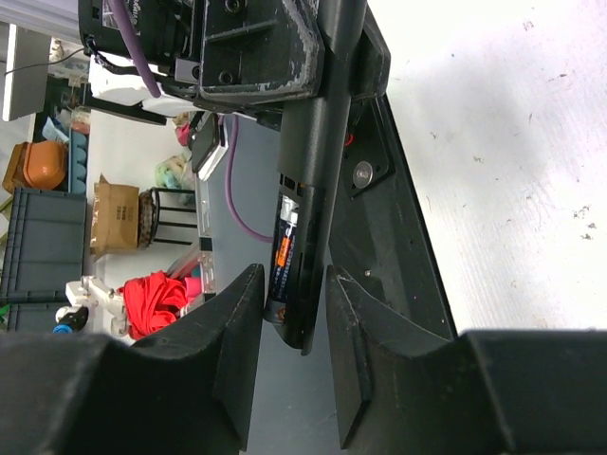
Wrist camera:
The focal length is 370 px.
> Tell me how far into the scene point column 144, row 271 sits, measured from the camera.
About 221.6 centimetres.
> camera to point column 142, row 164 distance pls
Point column 142, row 164 sits about 252.1 centimetres away.
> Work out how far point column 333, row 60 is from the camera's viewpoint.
About 10.7 centimetres.
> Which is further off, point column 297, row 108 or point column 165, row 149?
Point column 165, row 149 lies farther out.
